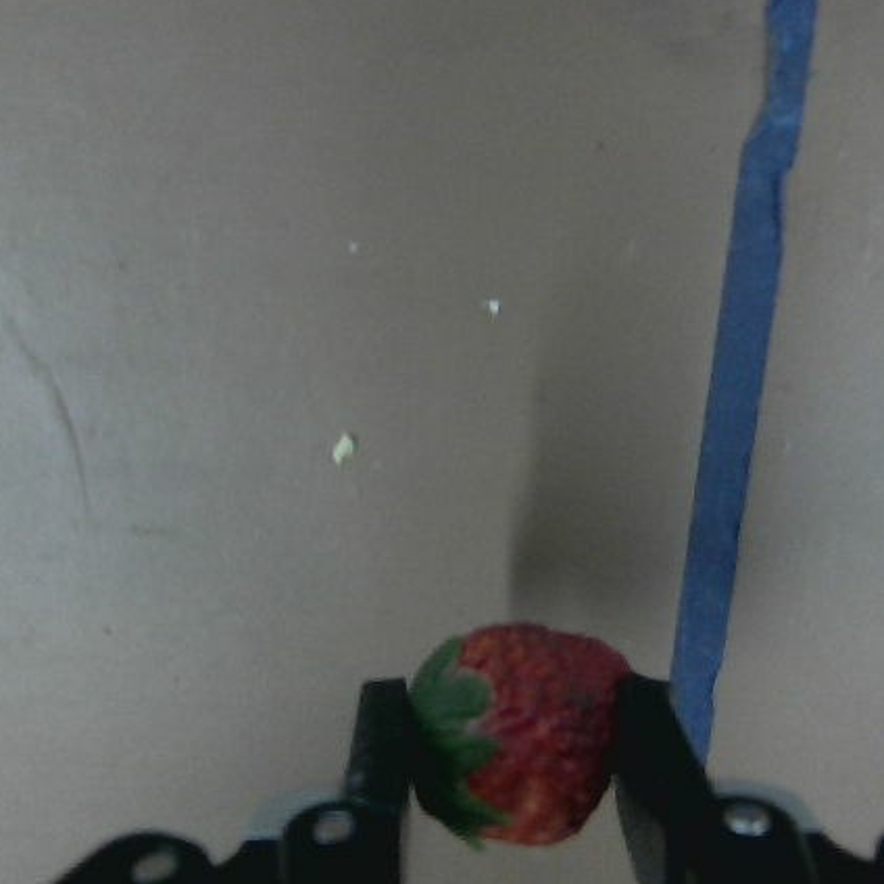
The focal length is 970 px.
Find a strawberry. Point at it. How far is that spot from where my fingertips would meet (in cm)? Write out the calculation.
Where the fingertips would meet: at (512, 741), depth ≈ 16.0 cm
Strawberry: at (511, 697), depth ≈ 14.3 cm
Ahead = object depth - fingertip depth = 14.3 - 16.0 = -1.7 cm
Right of the fingertips ≈ -0.1 cm
Down from the fingertips ≈ -1.3 cm
Straight-line distance = √(ahead² + right² + down²) = √((-1.7)² + (-0.1)² + (-1.3)²) = 2.1 cm
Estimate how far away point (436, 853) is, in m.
0.24
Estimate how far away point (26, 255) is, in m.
0.21
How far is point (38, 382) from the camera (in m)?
0.21
